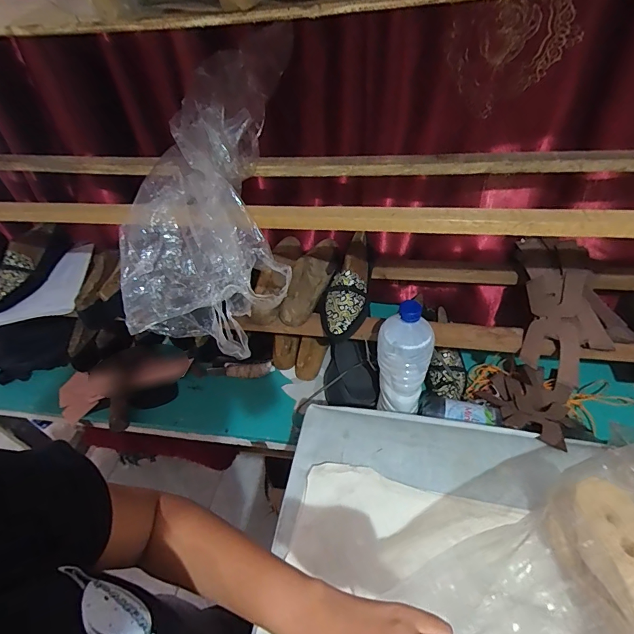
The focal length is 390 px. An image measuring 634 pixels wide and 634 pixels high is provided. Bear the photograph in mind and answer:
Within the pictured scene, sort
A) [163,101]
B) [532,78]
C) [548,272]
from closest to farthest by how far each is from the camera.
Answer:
[532,78]
[548,272]
[163,101]

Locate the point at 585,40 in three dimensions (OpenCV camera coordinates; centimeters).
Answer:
(36.6, -37.7, 52.2)

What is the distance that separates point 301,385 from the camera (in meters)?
0.85

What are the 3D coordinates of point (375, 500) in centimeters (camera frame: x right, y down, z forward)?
(8.3, 25.7, 54.7)

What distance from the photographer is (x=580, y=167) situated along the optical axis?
0.56 meters

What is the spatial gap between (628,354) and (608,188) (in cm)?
30.8

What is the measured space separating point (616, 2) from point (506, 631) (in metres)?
0.76

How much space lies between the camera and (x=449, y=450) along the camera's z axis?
587 millimetres

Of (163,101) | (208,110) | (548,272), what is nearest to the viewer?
(208,110)

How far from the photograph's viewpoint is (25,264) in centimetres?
77.2

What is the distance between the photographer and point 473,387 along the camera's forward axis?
81.7 cm

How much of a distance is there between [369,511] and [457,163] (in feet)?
1.75

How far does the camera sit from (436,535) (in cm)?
51.0

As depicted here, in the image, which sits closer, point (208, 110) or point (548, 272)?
point (208, 110)

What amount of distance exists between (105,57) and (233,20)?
0.50 metres

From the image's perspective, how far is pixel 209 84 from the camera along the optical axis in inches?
22.30

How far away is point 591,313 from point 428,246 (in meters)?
0.32

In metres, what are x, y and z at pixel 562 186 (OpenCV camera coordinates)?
(0.427, -0.226, 0.669)

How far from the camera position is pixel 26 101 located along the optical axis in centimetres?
93.5

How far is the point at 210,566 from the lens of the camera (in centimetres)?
32.5

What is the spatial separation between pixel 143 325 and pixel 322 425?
321 mm

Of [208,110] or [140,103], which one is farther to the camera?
[140,103]

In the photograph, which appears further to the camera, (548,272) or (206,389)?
(206,389)
